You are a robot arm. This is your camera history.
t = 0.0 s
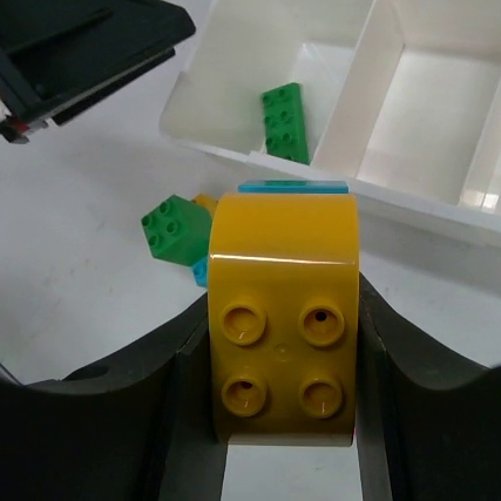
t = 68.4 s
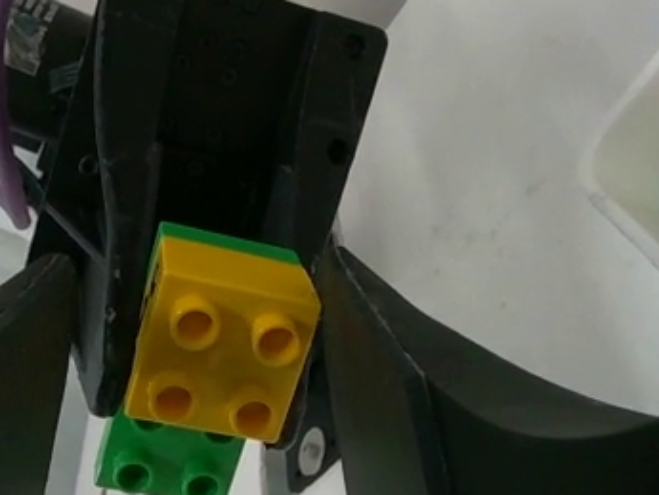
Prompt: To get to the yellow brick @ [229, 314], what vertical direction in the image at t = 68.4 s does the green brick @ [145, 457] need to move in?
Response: up

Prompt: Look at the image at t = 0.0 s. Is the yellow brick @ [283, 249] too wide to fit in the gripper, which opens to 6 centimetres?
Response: No.

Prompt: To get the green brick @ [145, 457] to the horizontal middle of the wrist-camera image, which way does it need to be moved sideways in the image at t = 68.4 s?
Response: right

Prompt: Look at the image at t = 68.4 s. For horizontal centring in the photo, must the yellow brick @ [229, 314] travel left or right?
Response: right

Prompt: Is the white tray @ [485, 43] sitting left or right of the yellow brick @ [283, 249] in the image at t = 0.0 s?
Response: right

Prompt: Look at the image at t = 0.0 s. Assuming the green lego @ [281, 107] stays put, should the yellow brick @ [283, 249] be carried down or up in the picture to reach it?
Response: up

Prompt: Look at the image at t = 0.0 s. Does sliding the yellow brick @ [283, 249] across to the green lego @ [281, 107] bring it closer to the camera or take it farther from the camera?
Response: farther

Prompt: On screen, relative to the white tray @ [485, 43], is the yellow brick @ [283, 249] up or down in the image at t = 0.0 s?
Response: down

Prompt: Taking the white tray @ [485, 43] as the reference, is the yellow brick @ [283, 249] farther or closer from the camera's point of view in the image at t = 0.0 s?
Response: closer

